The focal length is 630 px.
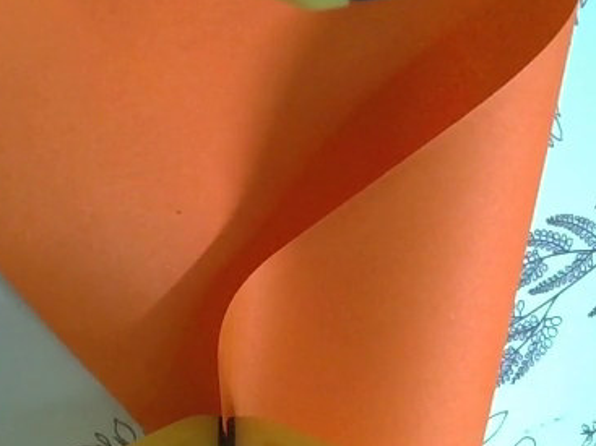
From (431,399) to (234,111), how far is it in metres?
0.06

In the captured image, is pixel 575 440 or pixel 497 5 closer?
pixel 497 5

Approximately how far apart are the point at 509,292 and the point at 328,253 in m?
0.04

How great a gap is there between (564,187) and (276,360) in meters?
0.07

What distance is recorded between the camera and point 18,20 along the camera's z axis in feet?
0.26

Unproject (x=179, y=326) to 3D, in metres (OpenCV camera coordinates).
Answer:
(-0.018, 0.016, 0.094)

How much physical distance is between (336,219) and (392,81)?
0.076 feet

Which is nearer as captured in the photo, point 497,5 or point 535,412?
point 497,5

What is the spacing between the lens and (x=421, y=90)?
0.328 ft

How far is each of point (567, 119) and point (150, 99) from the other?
0.08 metres

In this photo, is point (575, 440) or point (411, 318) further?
point (575, 440)

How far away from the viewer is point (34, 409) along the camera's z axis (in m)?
0.09

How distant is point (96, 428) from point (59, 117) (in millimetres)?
47

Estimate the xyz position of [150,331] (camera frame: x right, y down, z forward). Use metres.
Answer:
(-0.022, 0.016, 0.092)

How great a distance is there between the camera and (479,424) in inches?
4.52

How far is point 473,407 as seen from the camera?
0.366 feet

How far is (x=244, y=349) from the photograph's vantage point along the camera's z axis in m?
0.10

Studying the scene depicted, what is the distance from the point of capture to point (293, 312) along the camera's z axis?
9.7 centimetres

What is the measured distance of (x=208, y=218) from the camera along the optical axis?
0.09 meters

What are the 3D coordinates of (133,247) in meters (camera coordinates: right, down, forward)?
(-0.024, 0.004, 0.089)

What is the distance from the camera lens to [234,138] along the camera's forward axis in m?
0.09
